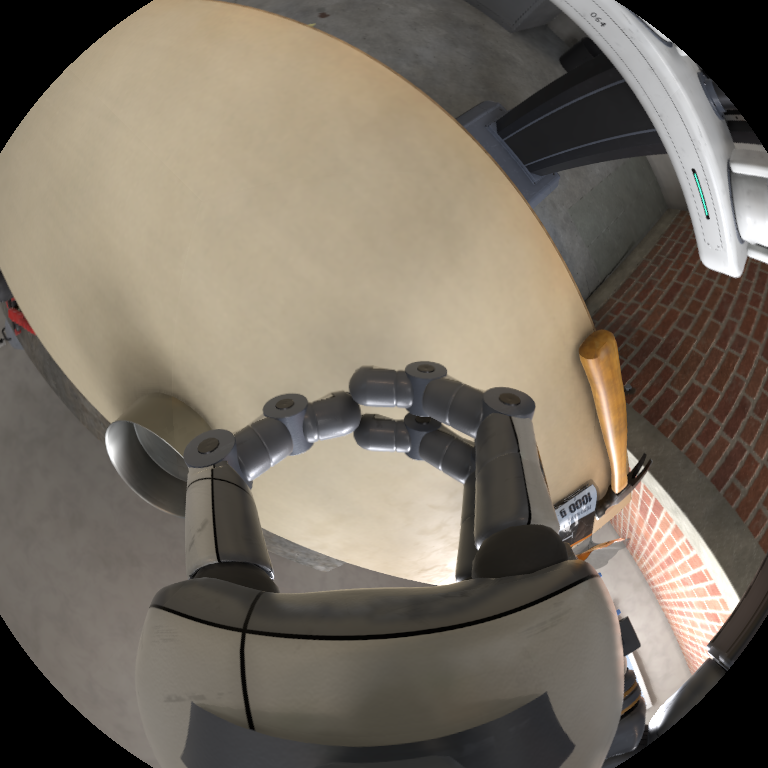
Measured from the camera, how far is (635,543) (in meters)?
1.035

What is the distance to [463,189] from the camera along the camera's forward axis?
118mm

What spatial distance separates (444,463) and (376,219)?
122 millimetres

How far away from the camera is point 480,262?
13.9 cm

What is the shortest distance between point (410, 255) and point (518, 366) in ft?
0.346

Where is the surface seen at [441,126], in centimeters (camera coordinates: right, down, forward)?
(3.2, -14.2, 9.8)

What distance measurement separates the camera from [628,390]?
760mm

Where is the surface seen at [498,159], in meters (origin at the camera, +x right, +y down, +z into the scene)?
(0.417, -0.817, 0.679)

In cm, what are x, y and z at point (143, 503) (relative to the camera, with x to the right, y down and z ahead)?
(-160.9, 80.0, 116.7)

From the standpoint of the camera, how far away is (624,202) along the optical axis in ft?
3.013

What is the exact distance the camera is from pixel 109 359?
13.7 cm

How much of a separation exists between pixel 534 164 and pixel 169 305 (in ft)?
3.634

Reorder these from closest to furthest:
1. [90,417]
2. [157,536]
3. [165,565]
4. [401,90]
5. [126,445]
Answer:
[401,90], [126,445], [90,417], [165,565], [157,536]

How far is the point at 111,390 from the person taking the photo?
14.9 cm

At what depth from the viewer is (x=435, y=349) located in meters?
0.162

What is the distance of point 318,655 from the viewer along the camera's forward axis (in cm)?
1.8

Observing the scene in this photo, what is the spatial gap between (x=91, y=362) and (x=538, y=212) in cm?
156.9

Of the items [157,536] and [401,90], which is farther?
[157,536]

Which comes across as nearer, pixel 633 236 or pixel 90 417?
pixel 90 417

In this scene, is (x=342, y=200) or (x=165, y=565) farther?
(x=165, y=565)

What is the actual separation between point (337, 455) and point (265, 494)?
3.37 inches

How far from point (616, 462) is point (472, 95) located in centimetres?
152.8

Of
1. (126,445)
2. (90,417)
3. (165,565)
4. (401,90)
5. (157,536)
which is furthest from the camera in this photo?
(157,536)
